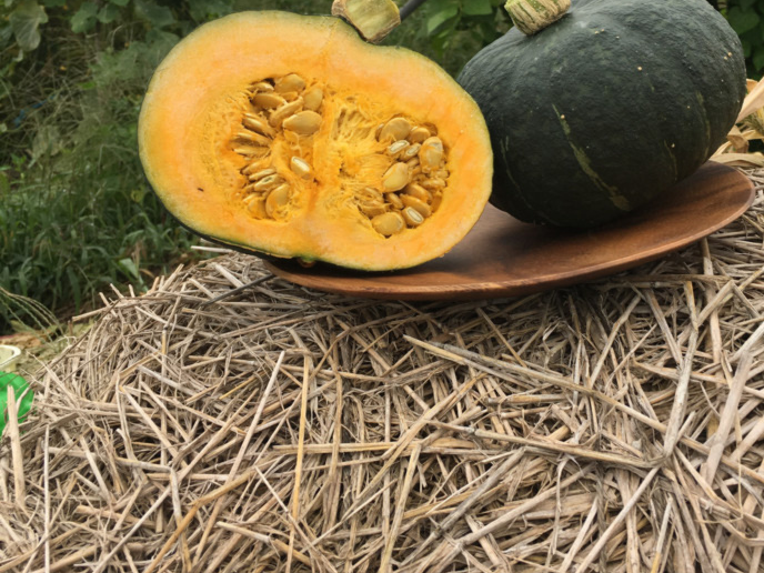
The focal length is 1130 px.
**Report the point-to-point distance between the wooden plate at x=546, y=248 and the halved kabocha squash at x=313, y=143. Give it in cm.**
14.3 cm

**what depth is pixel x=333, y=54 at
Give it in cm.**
60.8 cm

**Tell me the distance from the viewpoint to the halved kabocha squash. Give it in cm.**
60.8 cm

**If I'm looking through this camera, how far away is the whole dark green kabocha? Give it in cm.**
60.8 cm

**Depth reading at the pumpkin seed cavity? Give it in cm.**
60.6 cm

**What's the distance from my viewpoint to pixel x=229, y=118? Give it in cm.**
59.9 cm

